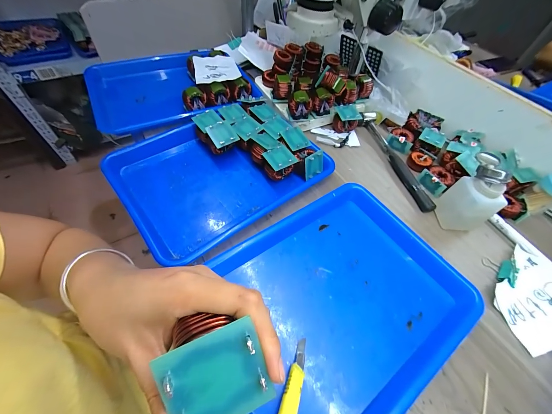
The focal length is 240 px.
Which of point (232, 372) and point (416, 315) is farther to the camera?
point (416, 315)

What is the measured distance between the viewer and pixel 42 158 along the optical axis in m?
1.29

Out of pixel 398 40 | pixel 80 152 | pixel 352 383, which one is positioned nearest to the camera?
pixel 352 383

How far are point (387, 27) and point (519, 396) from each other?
23.46 inches

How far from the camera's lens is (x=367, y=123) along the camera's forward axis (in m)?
0.57

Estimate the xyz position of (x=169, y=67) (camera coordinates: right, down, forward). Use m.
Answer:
(-0.276, -0.359, 0.628)

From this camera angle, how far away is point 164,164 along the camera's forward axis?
44.2 centimetres

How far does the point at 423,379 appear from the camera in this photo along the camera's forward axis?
26.6cm

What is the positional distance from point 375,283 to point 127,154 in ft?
1.48

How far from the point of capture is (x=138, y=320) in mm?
129

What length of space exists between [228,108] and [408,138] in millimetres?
378

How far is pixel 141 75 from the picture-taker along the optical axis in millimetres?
600

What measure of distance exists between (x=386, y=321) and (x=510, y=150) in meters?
0.43

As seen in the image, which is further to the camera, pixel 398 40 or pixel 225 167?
pixel 398 40

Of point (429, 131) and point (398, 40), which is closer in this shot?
point (429, 131)

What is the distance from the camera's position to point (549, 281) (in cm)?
36.9

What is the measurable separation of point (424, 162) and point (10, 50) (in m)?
1.63

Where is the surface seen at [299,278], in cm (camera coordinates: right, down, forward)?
(3.3, 10.1, 34.4)

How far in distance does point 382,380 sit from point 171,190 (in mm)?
397

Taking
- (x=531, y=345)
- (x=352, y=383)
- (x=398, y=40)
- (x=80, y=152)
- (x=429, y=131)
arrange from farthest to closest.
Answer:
(x=80, y=152) > (x=398, y=40) > (x=429, y=131) > (x=531, y=345) > (x=352, y=383)

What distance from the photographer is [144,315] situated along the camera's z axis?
0.13m

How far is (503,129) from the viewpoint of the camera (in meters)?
0.47

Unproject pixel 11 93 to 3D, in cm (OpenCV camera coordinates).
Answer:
(-113.6, -48.9, 104.6)
